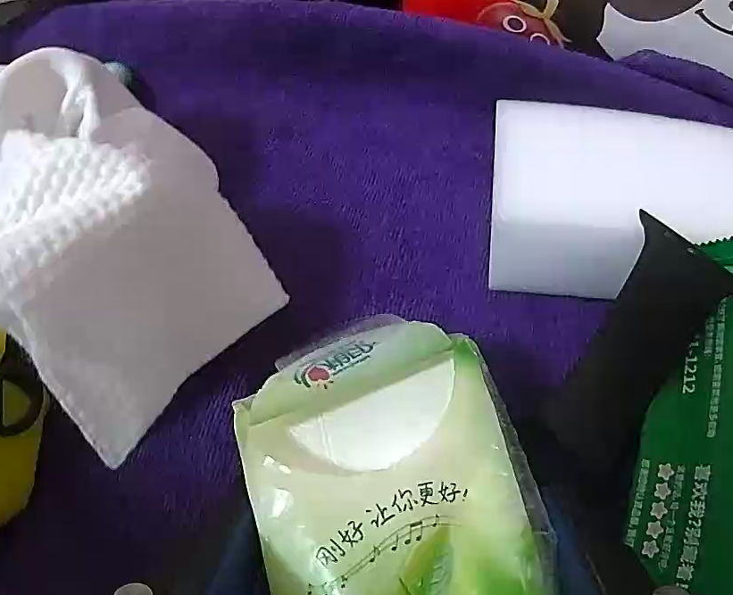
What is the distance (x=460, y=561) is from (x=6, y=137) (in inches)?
5.65

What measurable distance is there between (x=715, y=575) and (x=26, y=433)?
164 mm

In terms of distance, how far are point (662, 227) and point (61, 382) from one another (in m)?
0.128

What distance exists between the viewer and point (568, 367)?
136 mm

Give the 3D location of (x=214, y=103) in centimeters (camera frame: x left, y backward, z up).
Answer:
(5.7, -19.0, 7.3)

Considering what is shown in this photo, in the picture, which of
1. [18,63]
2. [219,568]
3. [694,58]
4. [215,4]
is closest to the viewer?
[219,568]

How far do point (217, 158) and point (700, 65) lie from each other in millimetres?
165

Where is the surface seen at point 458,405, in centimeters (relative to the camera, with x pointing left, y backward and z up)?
(-1.8, -10.4, -2.1)

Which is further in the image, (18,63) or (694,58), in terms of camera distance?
(694,58)

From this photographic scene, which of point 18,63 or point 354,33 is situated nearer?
point 18,63

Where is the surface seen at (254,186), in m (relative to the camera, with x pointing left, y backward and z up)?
(0.036, -0.171, 0.036)

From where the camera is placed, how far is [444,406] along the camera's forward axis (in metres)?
0.104

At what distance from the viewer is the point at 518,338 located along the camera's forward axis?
14.1cm

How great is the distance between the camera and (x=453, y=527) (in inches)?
3.65

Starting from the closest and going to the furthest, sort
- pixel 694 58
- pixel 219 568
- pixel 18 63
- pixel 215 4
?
1. pixel 219 568
2. pixel 18 63
3. pixel 694 58
4. pixel 215 4

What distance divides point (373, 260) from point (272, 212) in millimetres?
36

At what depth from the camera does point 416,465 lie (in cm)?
9.8

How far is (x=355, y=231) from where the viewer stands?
16.0 cm

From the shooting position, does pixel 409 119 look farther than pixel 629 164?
Yes

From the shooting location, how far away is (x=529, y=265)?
13.6 cm

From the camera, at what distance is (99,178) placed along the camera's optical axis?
101 millimetres

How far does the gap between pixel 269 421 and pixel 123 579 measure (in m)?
0.061

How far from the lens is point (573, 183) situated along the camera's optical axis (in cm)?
12.6
